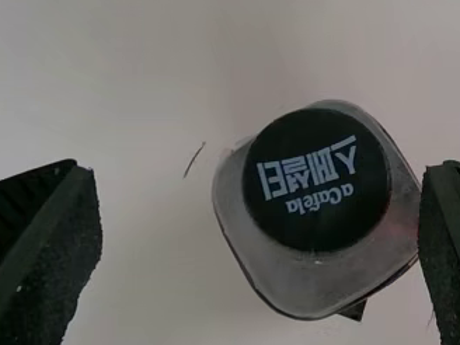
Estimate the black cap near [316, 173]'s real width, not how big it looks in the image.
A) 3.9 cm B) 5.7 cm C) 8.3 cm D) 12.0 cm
A) 3.9 cm
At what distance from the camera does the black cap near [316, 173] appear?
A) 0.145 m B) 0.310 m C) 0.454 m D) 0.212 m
A) 0.145 m
